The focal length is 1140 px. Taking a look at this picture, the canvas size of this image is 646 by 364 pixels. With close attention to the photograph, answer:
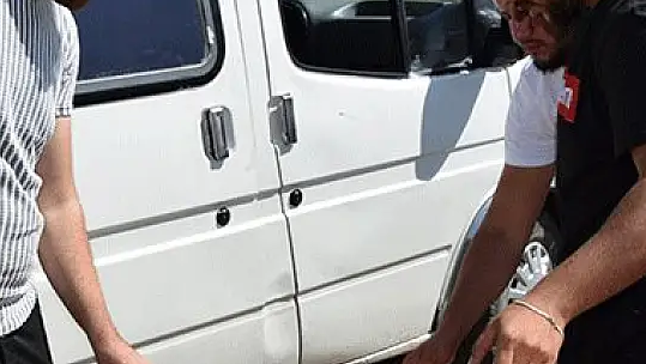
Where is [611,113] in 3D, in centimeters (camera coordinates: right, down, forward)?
(53, -12, 214)

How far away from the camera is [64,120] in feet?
8.12

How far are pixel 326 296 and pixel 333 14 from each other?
46.7 inches

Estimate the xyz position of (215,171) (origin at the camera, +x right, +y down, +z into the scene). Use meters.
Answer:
(-0.36, -0.03, 3.75)

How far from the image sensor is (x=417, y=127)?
4.46m

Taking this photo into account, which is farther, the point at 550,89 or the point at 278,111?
the point at 278,111

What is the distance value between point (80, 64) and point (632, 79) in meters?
1.87

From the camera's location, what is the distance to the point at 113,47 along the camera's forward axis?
3541mm

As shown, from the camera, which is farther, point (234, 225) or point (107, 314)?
point (234, 225)

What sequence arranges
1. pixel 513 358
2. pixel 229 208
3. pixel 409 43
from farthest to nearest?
pixel 409 43 > pixel 229 208 > pixel 513 358

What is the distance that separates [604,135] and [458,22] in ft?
8.50

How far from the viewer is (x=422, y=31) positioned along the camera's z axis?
4650mm

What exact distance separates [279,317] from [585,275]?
2.13 m

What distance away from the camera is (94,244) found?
3435 mm

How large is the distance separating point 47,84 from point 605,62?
108 centimetres

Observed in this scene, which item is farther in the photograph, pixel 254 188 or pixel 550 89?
pixel 254 188

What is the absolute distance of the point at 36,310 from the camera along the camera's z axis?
2459 millimetres

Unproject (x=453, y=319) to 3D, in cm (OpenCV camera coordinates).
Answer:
(31, 33, 276)

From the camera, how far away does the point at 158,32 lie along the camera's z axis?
369 centimetres

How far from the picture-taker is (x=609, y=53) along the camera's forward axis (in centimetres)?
213

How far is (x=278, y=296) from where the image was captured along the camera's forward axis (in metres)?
4.03

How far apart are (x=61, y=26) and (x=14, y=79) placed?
0.81 feet

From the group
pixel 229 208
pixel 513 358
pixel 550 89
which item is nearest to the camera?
pixel 513 358
